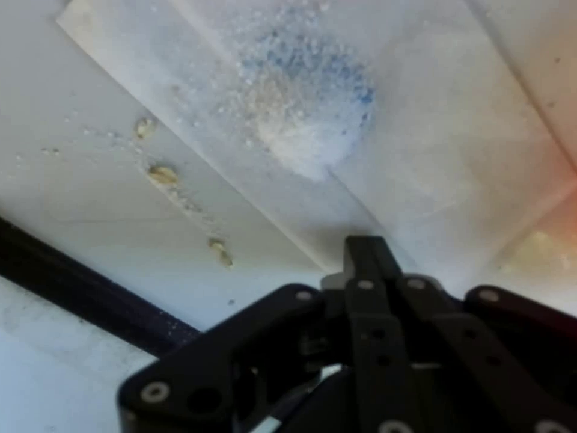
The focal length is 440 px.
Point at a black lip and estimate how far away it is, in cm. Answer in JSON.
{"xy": [64, 280], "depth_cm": 17.1}
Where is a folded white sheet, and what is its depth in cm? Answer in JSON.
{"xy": [437, 174], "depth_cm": 16.5}
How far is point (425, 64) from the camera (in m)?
0.147
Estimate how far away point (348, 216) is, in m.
0.171
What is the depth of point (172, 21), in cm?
13.8
